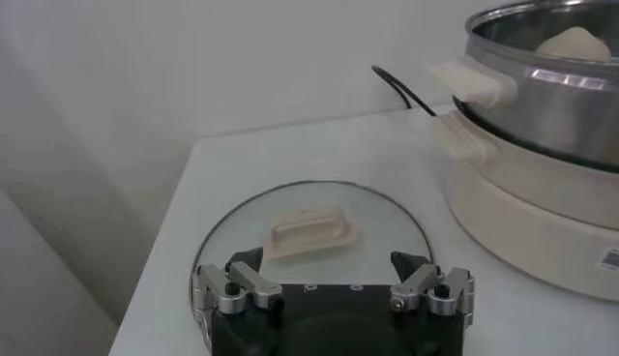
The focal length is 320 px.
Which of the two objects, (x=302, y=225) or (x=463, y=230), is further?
(x=463, y=230)

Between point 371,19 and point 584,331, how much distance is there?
51.9cm

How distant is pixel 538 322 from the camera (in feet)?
0.958

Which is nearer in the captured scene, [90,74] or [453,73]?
[453,73]

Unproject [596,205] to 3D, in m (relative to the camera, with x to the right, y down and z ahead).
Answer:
(0.230, 0.021, 0.254)

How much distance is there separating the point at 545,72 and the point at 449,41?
0.407 meters

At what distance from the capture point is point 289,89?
24.08 inches

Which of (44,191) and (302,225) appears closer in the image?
(302,225)

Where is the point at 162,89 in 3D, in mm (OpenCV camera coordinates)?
(-274, -166, 585)

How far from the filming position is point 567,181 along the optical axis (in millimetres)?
258

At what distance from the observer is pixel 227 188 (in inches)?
19.72

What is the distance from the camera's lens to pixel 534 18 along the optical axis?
1.231ft

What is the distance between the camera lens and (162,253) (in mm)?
402

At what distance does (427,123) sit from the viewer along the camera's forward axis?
0.611 metres

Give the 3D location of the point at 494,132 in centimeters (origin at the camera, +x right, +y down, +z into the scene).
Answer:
(17.1, -4.4, 29.4)

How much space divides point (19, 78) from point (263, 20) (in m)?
0.434

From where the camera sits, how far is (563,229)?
0.279m

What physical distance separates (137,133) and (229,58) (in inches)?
9.48

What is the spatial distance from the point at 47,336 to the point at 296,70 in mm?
647

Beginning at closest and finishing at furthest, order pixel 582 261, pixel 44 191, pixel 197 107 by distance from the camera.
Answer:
pixel 582 261, pixel 197 107, pixel 44 191

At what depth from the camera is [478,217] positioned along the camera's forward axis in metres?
0.351

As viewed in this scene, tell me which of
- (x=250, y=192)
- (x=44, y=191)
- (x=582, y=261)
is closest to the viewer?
(x=582, y=261)

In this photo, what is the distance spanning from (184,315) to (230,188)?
21.3 cm
